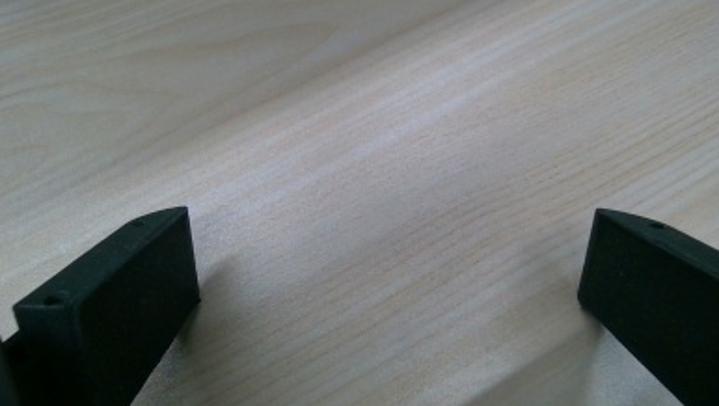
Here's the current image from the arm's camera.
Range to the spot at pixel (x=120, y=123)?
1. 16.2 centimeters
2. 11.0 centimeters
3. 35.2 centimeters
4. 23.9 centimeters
1
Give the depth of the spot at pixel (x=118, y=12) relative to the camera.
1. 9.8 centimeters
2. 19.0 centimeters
2
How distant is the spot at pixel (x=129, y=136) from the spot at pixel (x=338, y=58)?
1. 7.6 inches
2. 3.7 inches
2
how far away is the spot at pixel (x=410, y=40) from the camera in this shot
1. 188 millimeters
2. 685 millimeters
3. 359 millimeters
1
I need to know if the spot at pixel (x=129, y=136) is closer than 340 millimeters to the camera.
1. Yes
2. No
1
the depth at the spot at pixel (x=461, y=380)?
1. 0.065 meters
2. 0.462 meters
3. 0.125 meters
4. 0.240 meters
3
